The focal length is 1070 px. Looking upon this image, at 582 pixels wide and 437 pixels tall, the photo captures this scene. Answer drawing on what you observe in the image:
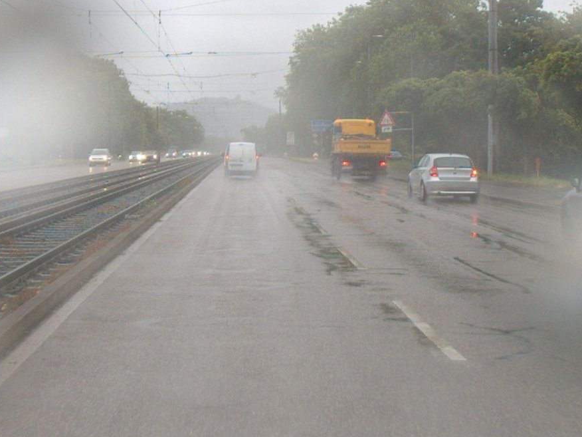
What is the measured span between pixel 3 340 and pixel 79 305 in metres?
2.46

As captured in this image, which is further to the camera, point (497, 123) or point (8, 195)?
point (497, 123)

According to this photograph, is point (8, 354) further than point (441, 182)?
No

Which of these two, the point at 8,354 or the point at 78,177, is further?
the point at 78,177

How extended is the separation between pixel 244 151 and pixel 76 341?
144 ft

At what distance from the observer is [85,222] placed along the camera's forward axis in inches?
971

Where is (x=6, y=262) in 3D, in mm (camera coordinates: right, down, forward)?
(-4407, 641, 16588)

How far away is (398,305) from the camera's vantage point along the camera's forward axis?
35.7ft

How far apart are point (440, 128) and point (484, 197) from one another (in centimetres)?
3135

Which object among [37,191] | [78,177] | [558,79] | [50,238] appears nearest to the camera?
[50,238]

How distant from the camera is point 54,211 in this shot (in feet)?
92.0

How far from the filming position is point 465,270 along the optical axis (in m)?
14.0

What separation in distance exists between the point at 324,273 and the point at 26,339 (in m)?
5.29

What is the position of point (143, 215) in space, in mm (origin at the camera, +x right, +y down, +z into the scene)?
(-3186, -70, 23238)

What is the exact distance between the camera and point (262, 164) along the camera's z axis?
52806mm

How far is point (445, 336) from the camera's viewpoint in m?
9.14

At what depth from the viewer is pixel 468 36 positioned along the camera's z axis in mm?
79296

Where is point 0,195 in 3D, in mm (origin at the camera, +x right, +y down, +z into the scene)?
(-9950, -750, 36611)

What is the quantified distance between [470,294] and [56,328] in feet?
15.4

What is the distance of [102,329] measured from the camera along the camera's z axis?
930 cm

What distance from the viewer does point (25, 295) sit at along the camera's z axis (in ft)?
38.8

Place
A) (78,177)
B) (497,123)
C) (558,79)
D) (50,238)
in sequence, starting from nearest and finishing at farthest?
1. (50,238)
2. (558,79)
3. (497,123)
4. (78,177)

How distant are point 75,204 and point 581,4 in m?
25.0
